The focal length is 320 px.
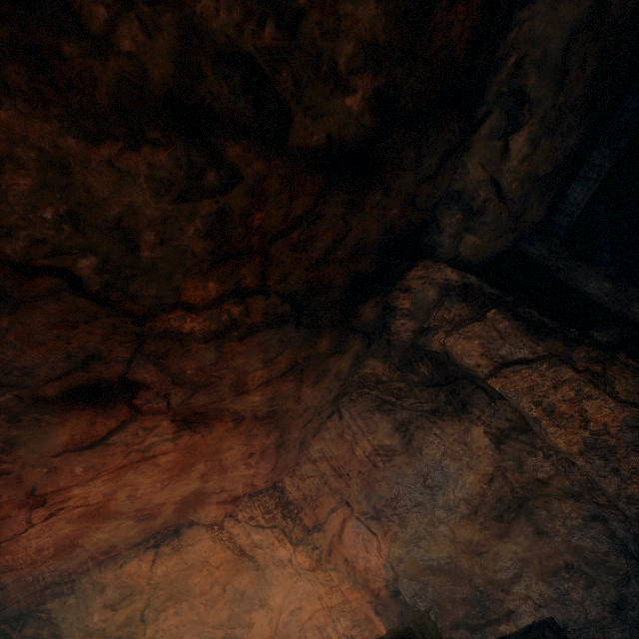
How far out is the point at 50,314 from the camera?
102 inches

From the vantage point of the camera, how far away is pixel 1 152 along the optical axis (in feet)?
6.37

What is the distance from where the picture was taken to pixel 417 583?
232 inches

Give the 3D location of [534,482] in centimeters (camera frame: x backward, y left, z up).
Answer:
(-479, -323, -245)

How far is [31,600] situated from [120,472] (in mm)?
4820

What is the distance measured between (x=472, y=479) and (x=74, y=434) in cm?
568

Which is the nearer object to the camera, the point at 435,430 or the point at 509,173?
the point at 509,173

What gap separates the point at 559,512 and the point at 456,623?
2881 millimetres

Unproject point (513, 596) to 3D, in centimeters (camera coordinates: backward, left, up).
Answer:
(-491, -298, -425)

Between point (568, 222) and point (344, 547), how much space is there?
7.38 metres

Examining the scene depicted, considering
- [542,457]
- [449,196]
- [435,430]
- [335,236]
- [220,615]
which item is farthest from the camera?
[220,615]

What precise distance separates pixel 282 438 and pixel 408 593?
12.7ft

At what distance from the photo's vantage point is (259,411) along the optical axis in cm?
518

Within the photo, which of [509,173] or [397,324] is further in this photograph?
[397,324]

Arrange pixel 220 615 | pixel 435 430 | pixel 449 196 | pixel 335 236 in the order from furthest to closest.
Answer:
1. pixel 220 615
2. pixel 435 430
3. pixel 449 196
4. pixel 335 236

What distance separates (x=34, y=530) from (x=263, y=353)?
166 inches

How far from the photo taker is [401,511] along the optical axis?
6418mm

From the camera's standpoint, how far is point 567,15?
2.76m

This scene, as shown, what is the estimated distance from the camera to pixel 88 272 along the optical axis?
257 cm

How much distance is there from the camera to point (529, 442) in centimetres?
473

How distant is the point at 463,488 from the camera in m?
5.30

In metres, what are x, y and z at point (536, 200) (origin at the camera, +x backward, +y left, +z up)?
(-3.82, -2.59, 1.43)

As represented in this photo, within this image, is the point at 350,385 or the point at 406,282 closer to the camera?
the point at 406,282
